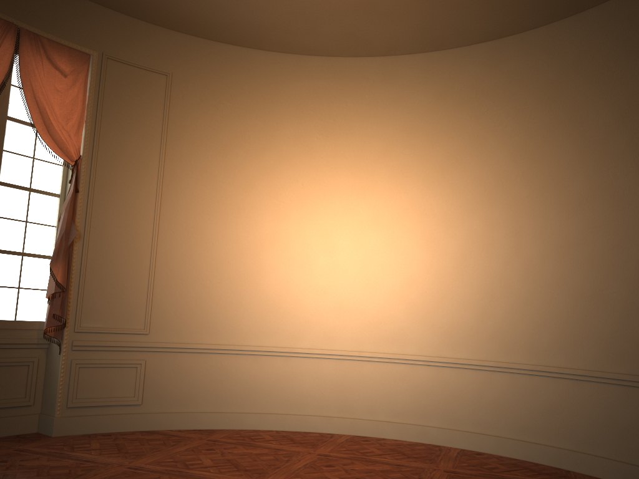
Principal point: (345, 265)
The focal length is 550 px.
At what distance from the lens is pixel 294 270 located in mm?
6177

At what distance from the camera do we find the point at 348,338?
19.9ft

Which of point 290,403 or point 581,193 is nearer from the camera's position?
point 581,193

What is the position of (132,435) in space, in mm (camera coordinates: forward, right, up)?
(5377, -2064, -1652)

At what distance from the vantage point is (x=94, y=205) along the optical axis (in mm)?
5483

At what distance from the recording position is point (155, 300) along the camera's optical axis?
575 centimetres

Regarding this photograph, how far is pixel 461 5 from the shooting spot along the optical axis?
529cm

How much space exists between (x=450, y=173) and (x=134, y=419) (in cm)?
414

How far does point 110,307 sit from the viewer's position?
552 centimetres

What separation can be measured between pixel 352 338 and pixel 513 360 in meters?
1.71

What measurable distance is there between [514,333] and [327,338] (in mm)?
1981

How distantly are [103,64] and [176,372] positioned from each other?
3.22m

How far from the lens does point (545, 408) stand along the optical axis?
512 cm

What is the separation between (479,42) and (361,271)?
9.11 feet

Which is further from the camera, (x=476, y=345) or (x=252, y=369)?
(x=252, y=369)

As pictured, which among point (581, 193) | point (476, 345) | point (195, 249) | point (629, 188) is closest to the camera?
point (629, 188)

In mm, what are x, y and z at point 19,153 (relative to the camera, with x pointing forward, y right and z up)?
(5218, -3068, 1056)

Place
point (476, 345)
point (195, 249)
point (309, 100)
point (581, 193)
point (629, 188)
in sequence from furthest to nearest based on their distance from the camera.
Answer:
1. point (309, 100)
2. point (195, 249)
3. point (476, 345)
4. point (581, 193)
5. point (629, 188)

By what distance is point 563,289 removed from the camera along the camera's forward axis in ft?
16.8

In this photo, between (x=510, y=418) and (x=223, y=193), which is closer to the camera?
(x=510, y=418)

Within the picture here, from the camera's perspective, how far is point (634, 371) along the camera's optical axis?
14.9 ft

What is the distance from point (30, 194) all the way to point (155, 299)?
1.53 m

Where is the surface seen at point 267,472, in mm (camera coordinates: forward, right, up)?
(4312, -605, -1617)
